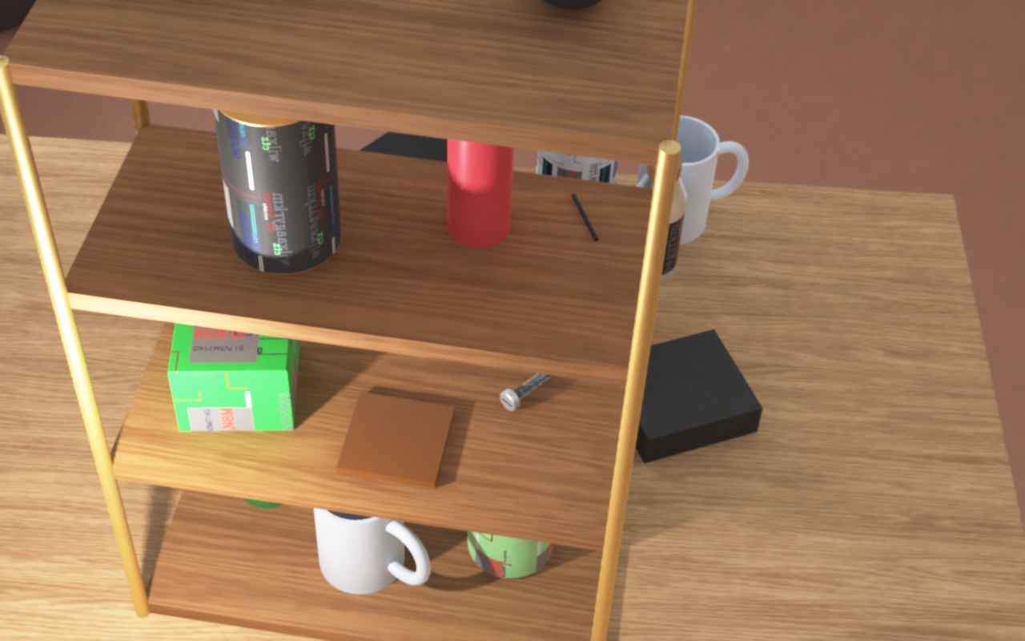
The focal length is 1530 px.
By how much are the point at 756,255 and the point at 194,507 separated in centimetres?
57.0

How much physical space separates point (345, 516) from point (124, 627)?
0.182m

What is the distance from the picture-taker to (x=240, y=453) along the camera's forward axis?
1023 millimetres

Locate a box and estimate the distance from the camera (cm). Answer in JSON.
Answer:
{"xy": [232, 380], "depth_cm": 99.7}

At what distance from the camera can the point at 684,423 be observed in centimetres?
124.4

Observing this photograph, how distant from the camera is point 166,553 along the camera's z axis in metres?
1.165

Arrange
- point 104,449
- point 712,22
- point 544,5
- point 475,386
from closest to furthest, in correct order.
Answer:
1. point 544,5
2. point 104,449
3. point 475,386
4. point 712,22

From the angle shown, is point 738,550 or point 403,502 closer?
point 403,502

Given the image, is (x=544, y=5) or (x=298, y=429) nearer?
(x=544, y=5)

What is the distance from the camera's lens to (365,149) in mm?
1423

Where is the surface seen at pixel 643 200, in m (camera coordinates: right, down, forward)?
(0.082, -0.075, 0.961)

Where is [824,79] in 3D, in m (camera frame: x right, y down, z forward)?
(0.543, -0.419, 2.658)

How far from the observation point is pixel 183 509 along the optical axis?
1.193 meters

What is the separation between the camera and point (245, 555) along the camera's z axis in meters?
1.166

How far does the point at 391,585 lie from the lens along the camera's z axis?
3.782 feet

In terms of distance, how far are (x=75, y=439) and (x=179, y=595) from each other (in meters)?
0.191

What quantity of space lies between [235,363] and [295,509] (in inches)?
9.23

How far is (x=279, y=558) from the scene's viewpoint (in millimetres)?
1165
